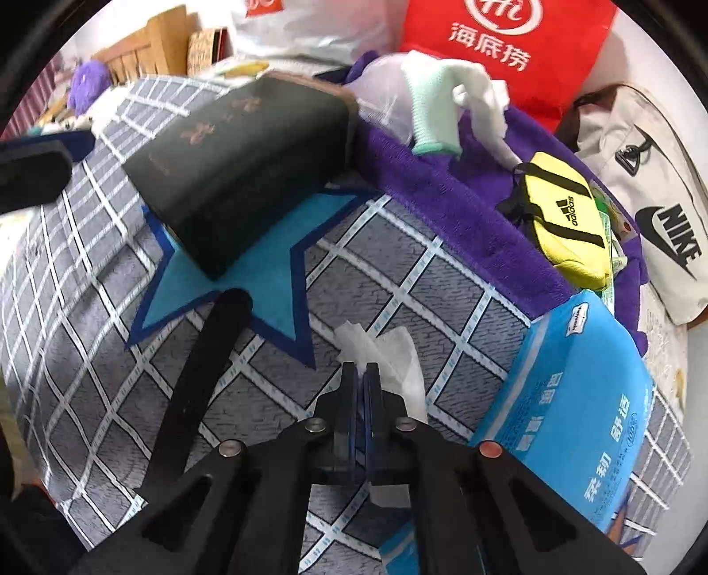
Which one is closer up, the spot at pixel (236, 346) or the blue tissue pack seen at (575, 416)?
the blue tissue pack seen at (575, 416)
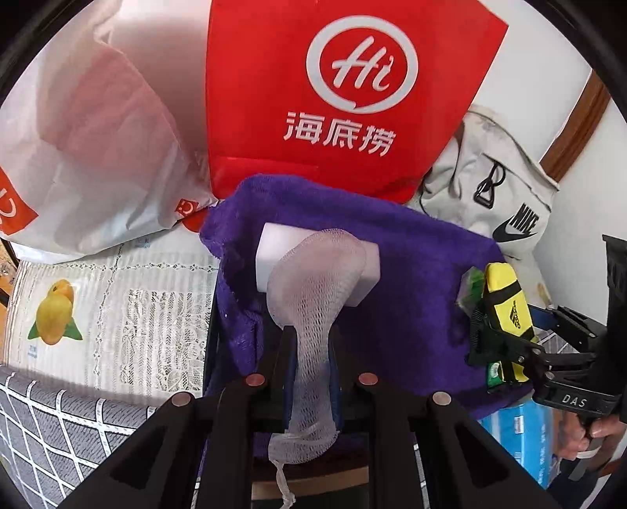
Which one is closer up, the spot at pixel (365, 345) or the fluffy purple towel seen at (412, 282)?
the spot at pixel (365, 345)
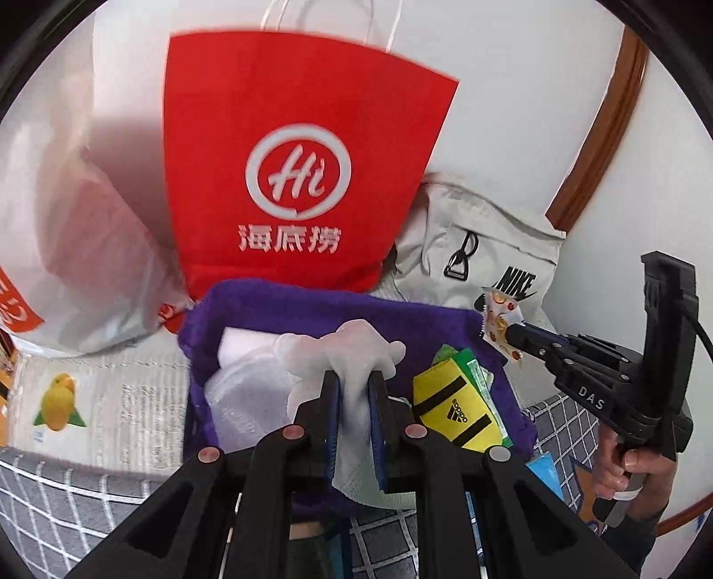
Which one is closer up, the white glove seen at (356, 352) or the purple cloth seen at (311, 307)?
the white glove
